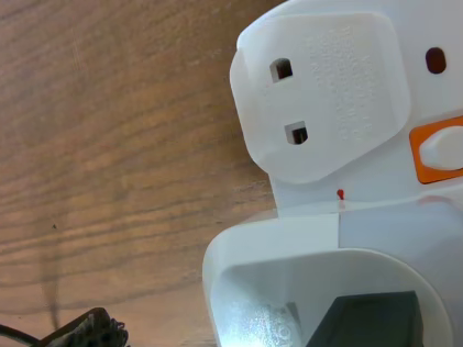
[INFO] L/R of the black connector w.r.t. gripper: right
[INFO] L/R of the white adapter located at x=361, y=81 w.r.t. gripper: right
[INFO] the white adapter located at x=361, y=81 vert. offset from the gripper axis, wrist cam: 6cm up
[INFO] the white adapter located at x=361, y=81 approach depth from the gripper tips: 3cm
